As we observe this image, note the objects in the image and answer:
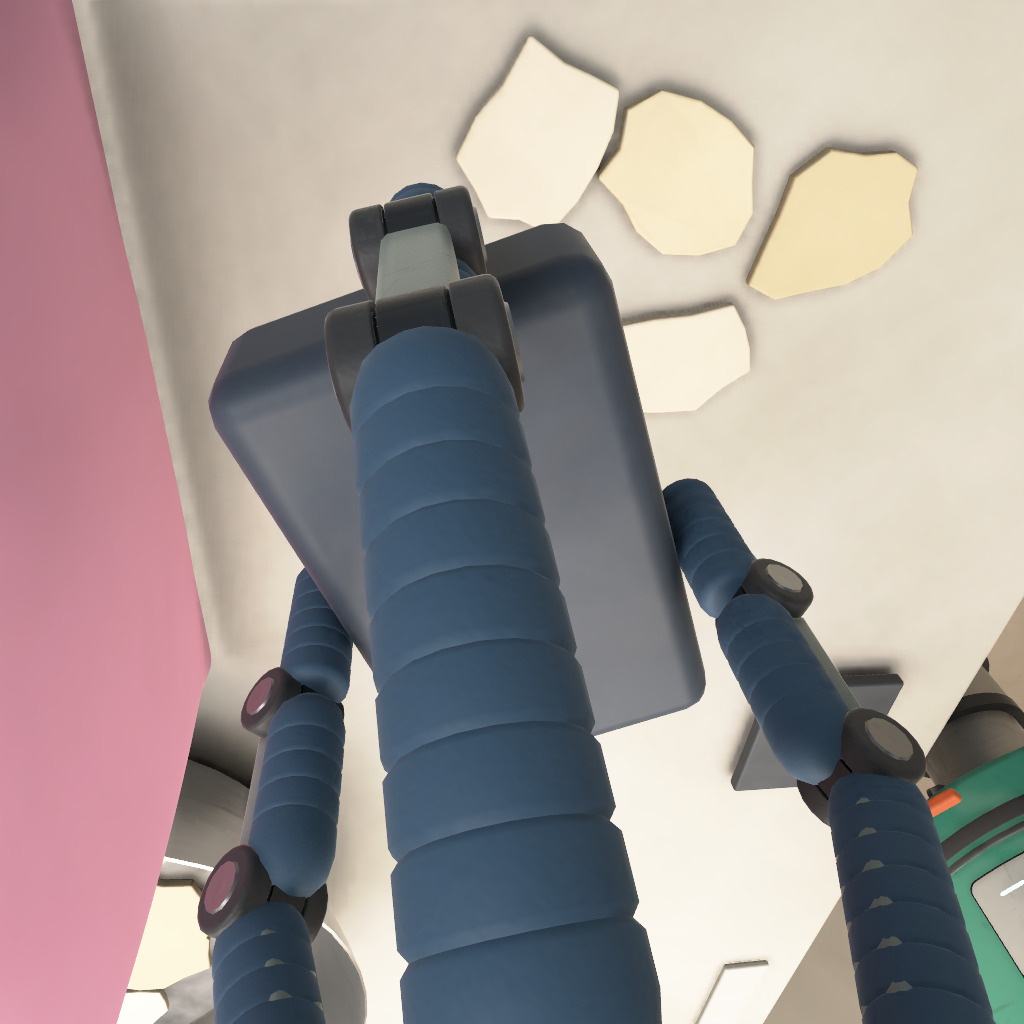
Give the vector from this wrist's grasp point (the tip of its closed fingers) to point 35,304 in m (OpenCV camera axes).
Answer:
(-0.131, -0.051, 0.043)

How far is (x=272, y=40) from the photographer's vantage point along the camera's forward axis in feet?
1.043

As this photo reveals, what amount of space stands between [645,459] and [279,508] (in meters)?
0.075

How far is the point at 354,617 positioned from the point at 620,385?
78 millimetres

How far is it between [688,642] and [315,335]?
0.115 meters

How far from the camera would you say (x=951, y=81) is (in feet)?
1.183

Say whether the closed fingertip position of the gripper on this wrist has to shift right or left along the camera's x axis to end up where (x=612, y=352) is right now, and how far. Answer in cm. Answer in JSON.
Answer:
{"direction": "right", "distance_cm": 2.5}

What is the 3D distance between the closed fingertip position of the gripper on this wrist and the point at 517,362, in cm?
10.2

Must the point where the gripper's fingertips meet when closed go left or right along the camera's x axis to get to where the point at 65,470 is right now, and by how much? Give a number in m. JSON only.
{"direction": "left", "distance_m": 0.127}

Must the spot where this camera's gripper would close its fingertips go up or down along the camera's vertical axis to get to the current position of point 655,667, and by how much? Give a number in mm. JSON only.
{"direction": "down", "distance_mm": 48}

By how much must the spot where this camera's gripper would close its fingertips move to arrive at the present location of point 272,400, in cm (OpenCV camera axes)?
(-3.7, -1.1, -3.8)

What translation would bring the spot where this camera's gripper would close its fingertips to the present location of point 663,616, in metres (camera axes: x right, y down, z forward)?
(0.042, 0.034, 0.005)

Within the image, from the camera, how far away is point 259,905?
129mm

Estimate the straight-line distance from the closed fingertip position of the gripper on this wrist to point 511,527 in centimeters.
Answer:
11.8

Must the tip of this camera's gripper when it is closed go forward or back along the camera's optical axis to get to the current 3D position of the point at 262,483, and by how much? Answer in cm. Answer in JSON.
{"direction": "back", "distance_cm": 2.8}

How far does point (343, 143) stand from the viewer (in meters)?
0.343

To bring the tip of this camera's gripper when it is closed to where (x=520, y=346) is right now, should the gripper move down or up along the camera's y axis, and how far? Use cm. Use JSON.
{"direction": "up", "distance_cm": 2.1}

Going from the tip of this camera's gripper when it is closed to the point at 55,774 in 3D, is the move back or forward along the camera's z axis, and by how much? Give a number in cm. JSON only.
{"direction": "forward", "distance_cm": 5.1}

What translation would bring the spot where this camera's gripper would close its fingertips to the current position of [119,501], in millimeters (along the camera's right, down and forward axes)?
(-132, 5, 91)

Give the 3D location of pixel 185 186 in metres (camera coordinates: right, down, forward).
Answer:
(-0.148, -0.148, 0.345)
